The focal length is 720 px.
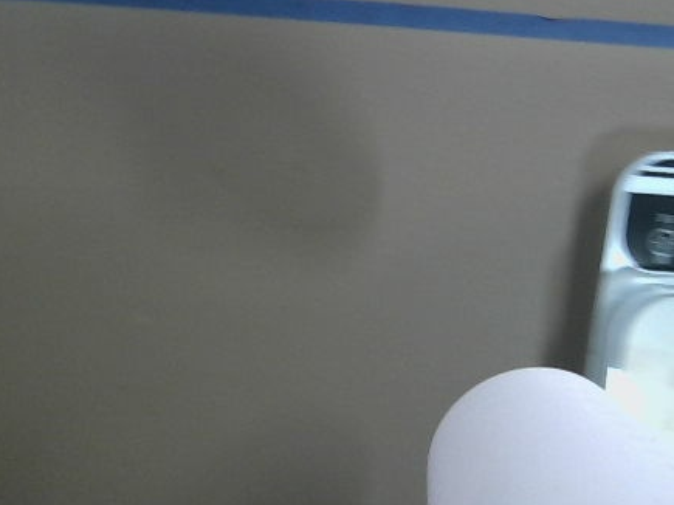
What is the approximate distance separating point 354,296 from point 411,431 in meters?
0.069

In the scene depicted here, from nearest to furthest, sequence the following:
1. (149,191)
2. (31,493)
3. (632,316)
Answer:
1. (632,316)
2. (149,191)
3. (31,493)

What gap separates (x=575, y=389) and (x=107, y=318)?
214 millimetres

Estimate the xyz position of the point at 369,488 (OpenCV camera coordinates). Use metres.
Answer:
(0.015, 0.110, 0.340)

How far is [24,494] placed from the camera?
0.340m

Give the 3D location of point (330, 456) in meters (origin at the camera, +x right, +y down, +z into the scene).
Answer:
(-0.003, 0.094, 0.337)

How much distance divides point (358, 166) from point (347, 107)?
26 millimetres

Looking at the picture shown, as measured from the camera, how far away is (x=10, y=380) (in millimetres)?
331

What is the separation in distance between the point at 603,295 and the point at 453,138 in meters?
0.094

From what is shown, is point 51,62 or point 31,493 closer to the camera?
point 51,62

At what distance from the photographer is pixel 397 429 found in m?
0.335

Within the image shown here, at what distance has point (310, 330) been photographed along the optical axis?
327 millimetres

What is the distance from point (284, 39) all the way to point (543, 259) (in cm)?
14.9

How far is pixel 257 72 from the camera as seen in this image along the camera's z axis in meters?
0.305

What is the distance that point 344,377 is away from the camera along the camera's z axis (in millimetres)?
330

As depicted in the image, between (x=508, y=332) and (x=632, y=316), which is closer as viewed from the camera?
(x=632, y=316)

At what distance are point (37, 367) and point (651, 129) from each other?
0.291 m

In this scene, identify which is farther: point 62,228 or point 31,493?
point 31,493

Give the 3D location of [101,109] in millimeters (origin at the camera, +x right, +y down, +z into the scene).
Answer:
(-98, -60, 308)

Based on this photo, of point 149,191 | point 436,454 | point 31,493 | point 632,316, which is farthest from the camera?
point 31,493

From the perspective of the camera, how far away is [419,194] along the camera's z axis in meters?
0.315

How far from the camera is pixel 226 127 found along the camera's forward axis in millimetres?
310

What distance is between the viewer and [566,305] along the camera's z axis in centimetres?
32.6
